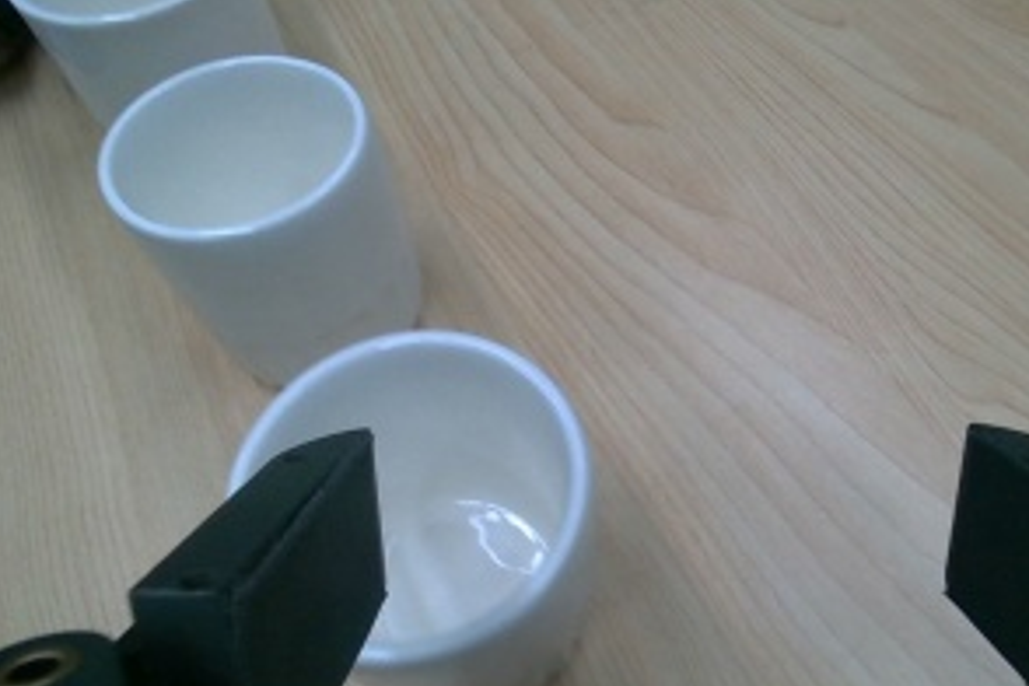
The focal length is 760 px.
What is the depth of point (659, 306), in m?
0.234
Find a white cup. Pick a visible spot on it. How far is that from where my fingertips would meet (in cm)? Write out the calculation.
Where the fingertips would meet: at (660, 460), depth ≈ 11.2 cm
White cup: at (243, 169), depth ≈ 20.4 cm
Forward = object depth - fingertip depth = 20.4 - 11.2 = 9.2 cm
Right of the fingertips ≈ -10.5 cm
Down from the fingertips ≈ -7.3 cm
Total distance = √(forward² + right² + down²) = √(9.2² + (-10.5)² + (-7.3)²) = 15.8 cm
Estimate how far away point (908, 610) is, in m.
0.187
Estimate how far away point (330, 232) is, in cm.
17.5
